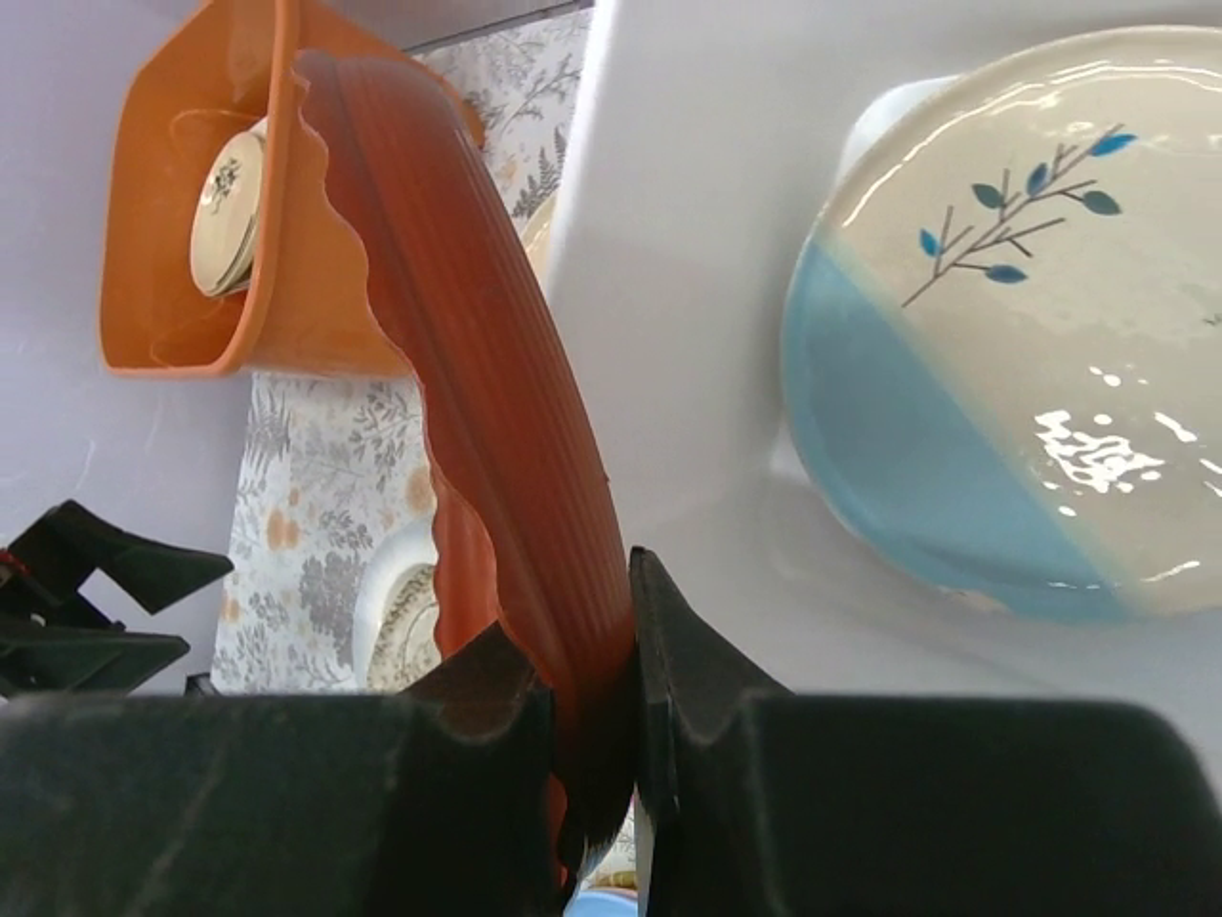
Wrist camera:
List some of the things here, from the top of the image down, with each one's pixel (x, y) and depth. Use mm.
small cream plate: [224, 234], 695 mm
blue and cream plate: [1003, 325], 278 mm
white patterned bowl: [396, 606], 578 mm

